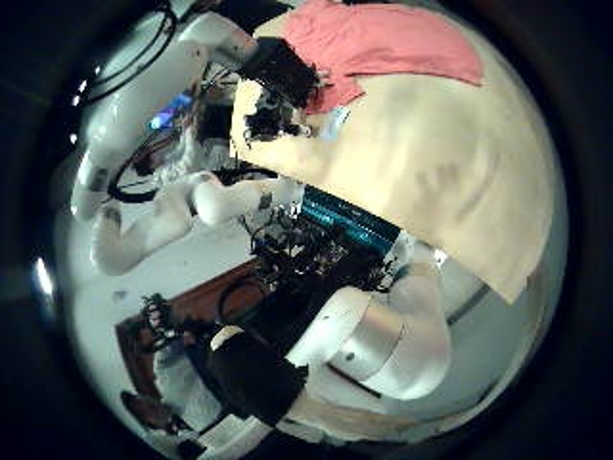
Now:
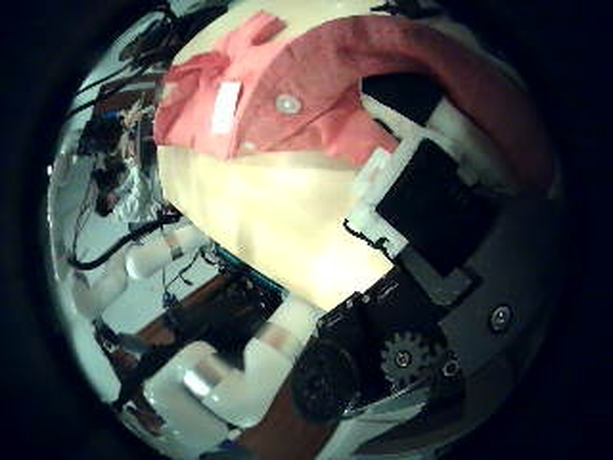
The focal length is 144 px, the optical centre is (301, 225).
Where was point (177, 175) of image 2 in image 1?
hidden
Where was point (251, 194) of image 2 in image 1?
[399, 134]
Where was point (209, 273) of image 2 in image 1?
[249, 252]
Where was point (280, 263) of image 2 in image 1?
[416, 202]
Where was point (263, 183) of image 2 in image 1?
[414, 125]
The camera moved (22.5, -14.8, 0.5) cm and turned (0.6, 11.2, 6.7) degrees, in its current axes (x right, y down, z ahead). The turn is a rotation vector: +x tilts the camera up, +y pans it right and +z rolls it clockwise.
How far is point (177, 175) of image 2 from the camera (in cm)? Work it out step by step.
In image 1: hidden, so can't triangulate
Depth ~ 40.4 cm
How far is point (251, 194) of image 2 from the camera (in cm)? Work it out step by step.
In image 1: (399, 134)
Lens distortion: too large to triangulate
Depth ~ 25.9 cm
